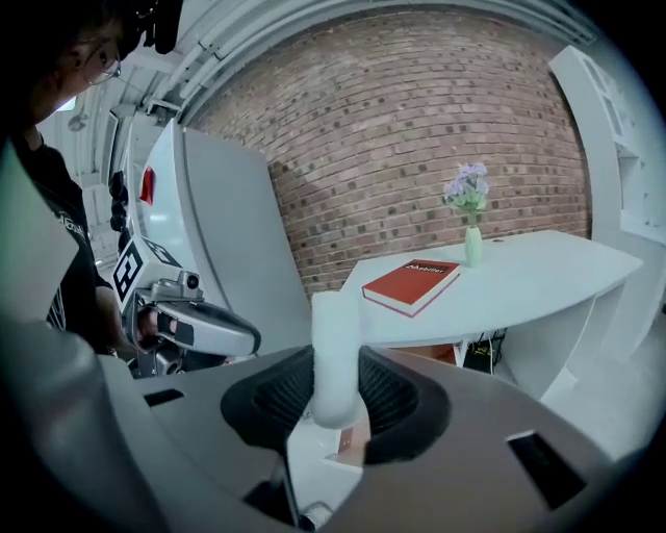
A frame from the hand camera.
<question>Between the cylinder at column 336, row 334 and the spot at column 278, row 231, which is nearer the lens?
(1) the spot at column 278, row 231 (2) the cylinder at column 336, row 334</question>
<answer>2</answer>
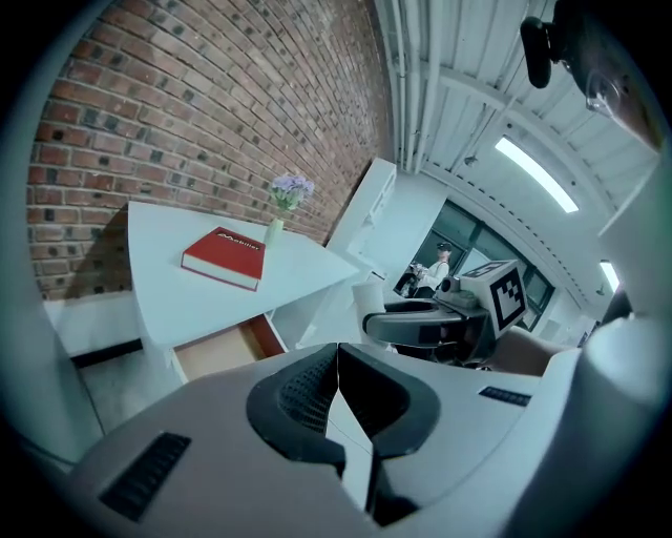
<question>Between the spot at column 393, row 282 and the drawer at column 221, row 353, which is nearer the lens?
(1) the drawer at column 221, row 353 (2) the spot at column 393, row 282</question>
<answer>1</answer>
